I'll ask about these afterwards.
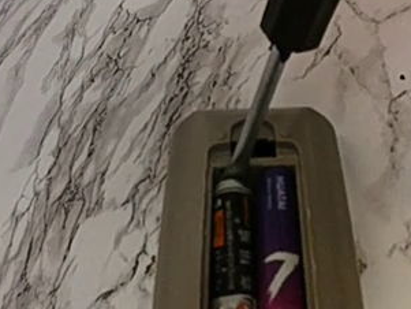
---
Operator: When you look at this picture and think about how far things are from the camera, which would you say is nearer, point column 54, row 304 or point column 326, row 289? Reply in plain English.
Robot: Of point column 54, row 304 and point column 326, row 289, the lower depth value goes to point column 326, row 289.
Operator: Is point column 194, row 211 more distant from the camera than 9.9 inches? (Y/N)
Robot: N
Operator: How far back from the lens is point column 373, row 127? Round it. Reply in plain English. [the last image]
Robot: Along the camera's viewing axis, point column 373, row 127 is 5 inches out.
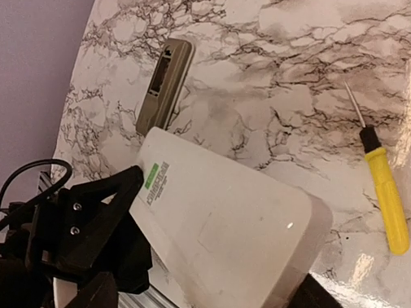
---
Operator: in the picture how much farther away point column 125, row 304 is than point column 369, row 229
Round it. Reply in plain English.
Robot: The depth offset of point column 125, row 304 relative to point column 369, row 229 is 7 inches.
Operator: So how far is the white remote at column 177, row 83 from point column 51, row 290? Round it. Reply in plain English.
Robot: The real-world distance between the white remote at column 177, row 83 and point column 51, row 290 is approximately 10 inches.
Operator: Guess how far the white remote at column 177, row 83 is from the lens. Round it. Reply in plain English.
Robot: The white remote at column 177, row 83 sits 13 inches from the camera.
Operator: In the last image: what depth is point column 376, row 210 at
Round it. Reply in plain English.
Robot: Point column 376, row 210 sits 8 inches from the camera.
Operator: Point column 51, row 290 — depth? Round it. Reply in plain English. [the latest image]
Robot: The range from the camera to point column 51, row 290 is 7 inches.
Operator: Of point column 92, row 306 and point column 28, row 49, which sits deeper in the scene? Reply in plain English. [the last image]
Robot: Between point column 92, row 306 and point column 28, row 49, the object deeper in the scene is point column 28, row 49.
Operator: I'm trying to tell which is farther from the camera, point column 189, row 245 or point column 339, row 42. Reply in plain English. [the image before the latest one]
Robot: Ranking point column 189, row 245 and point column 339, row 42 by depth, the farther comes out as point column 339, row 42.
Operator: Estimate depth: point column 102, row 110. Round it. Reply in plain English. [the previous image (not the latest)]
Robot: The camera depth at point column 102, row 110 is 9 inches.
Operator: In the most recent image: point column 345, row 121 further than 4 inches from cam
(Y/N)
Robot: Y
